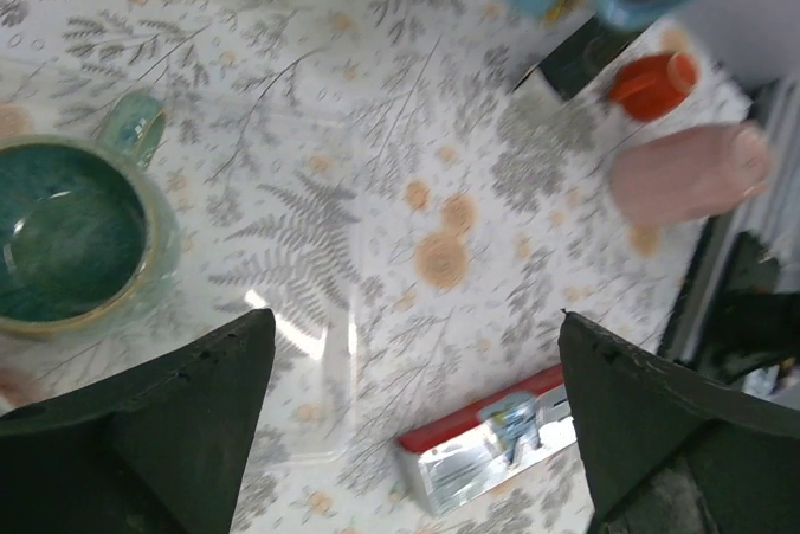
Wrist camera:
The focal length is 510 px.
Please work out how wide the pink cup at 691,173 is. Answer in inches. roughly 3.0 in
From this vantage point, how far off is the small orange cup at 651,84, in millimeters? It's roughly 470 mm from the lens.
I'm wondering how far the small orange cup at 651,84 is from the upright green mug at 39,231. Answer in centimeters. About 49.4 cm.
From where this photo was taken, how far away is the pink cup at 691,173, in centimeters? 42.0 cm, roughly.
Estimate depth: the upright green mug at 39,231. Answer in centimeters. Depth: 29.7 cm.
